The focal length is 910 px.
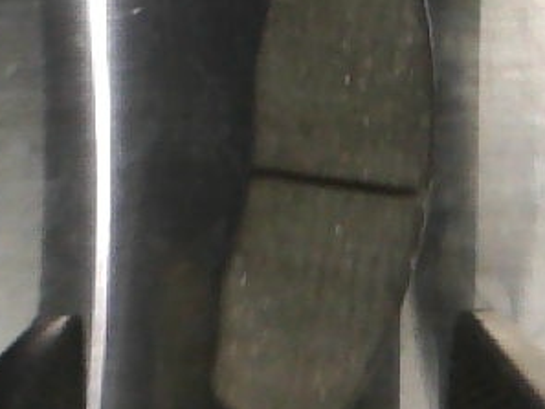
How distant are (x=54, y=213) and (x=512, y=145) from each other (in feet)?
0.322

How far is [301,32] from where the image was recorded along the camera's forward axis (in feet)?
0.584

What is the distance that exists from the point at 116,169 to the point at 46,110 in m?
0.020

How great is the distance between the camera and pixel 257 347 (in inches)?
7.18

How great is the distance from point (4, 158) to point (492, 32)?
107 mm

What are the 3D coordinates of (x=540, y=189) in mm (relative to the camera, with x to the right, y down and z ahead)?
(54, -3, 181)

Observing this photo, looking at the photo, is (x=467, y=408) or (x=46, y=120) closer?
(x=467, y=408)

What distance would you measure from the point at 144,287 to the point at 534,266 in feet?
0.267

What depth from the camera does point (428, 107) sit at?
17.2cm

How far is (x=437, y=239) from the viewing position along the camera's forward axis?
184 mm

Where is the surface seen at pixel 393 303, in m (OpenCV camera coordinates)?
(0.024, 0.019, 0.177)

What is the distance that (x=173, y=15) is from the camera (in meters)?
0.190

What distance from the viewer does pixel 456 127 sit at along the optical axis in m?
0.182

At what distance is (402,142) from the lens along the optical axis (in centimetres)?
17.3

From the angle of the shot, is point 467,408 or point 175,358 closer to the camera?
point 467,408

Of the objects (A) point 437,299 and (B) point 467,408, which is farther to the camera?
(A) point 437,299

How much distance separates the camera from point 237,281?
7.27 inches

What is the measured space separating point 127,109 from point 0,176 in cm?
3.2

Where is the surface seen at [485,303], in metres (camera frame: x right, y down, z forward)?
(0.043, 0.020, 0.185)

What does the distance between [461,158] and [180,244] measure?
6.1cm

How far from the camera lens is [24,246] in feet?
0.652
